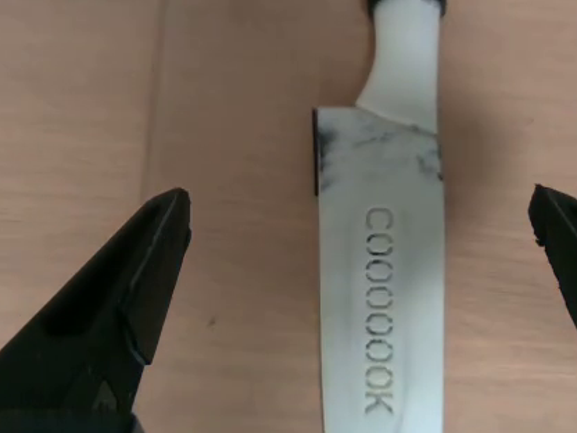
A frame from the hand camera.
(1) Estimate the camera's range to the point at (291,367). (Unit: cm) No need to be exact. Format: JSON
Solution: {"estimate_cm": 18}
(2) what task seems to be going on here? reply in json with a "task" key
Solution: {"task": "lining up the gripper to pick up a knife"}
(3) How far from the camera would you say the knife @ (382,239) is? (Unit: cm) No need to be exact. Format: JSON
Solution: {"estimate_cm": 17}
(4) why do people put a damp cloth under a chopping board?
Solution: it stops the board from sliding around while they cut.
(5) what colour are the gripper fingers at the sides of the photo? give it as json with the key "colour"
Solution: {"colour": "black"}
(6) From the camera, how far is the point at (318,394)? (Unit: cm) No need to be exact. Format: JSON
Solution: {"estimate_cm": 17}
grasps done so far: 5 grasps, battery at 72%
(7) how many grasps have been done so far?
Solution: 5 grasps
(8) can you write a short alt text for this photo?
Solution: a pale knife with raised lettering on its blade lies on a wooden-looking surface between two dark gripper fingers.
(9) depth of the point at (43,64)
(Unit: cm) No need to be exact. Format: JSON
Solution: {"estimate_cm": 19}
